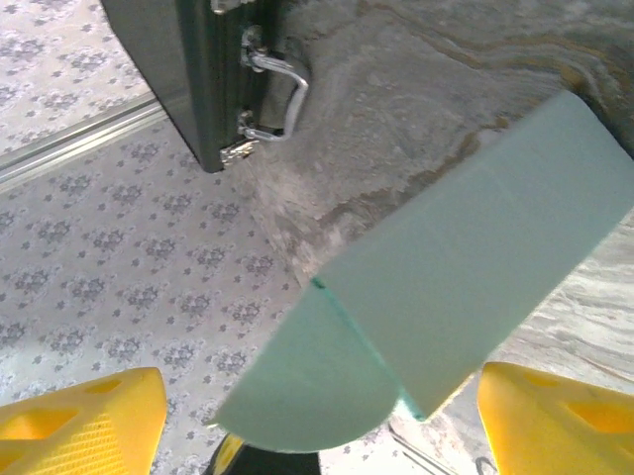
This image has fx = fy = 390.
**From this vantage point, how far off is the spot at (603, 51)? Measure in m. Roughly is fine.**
approximately 0.11 metres

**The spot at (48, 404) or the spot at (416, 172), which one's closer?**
the spot at (48, 404)

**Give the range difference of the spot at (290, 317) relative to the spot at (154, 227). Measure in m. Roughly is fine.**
approximately -0.59 metres

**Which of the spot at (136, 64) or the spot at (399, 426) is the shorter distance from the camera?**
the spot at (136, 64)

